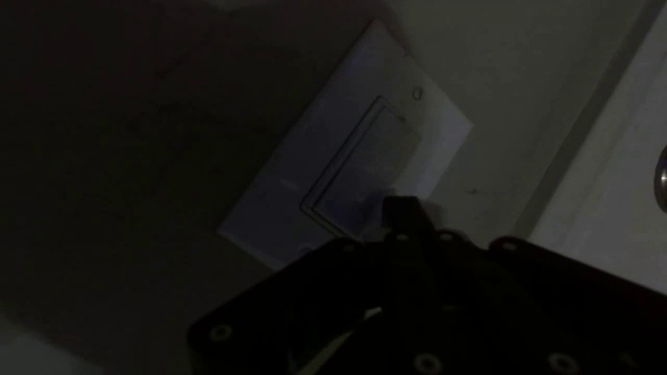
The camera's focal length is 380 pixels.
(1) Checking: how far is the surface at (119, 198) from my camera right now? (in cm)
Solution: About 14.9 centimetres from the camera.
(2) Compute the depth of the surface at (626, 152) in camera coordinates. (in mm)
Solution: Maybe 279 millimetres.
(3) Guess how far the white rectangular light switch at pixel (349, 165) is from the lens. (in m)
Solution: That's 0.189 metres.
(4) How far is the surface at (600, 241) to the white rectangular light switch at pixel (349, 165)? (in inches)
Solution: Just about 8.4 inches.
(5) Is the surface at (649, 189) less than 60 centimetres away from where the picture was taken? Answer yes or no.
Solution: yes
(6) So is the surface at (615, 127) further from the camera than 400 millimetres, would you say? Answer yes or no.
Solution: no
